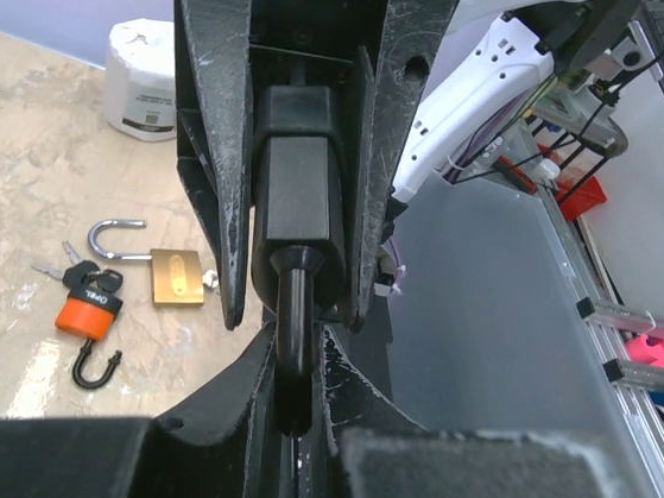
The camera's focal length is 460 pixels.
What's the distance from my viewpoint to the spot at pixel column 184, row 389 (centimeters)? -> 42.5 cm.
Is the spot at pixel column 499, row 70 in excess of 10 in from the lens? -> Yes.
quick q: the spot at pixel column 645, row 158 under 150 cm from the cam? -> No.
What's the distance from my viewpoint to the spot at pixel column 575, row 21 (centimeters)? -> 39.9 cm.
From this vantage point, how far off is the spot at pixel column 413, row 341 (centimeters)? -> 57.6 cm.
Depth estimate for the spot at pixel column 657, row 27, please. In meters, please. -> 0.609 m.
